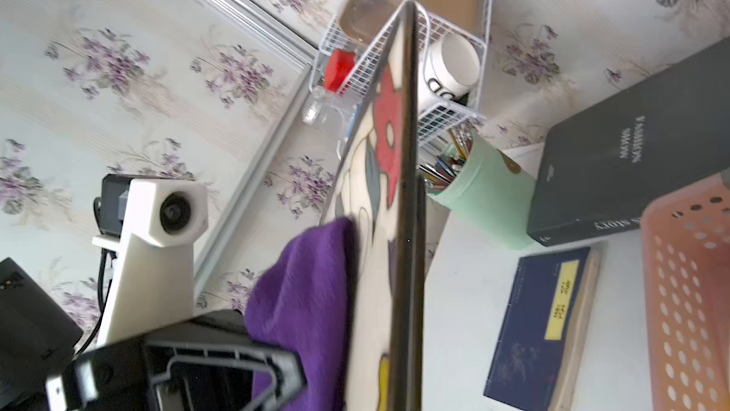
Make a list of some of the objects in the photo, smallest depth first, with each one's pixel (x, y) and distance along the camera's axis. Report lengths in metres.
- white mug: [451, 66], 0.465 m
- green pencil cup: [491, 191], 0.570 m

